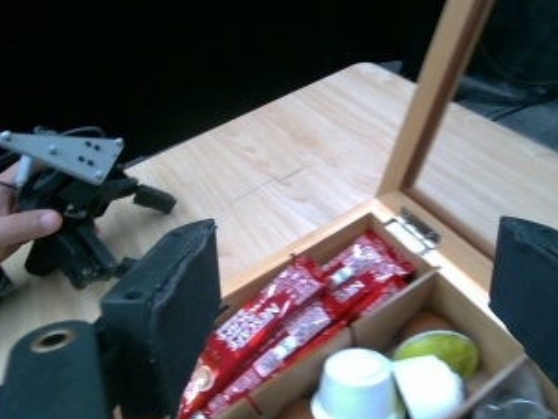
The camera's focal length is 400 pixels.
Q: Camera distance of the sachets located at (300, 311)?
A: 25.0 centimetres
Q: Is the camera more than 10 centimetres away from the white capsule located at (355, 386)?
A: Yep
Q: From the camera, how far is the spot at pixel (546, 355)?
A: 7.5 centimetres
Q: does the camera sit more than 120 centimetres from the spot at pixel (223, 144)
A: Nope
Q: please estimate depth for the spot at pixel (285, 37)
A: 127.5 centimetres
Q: Quick one: depth of the spot at pixel (412, 41)?
A: 148.9 centimetres
Q: The spot at pixel (448, 372) or the spot at pixel (195, 381): which one is nearer the camera?
A: The spot at pixel (448, 372)
Q: Estimate how far from the lens the spot at pixel (457, 359) is.
A: 23.4 centimetres
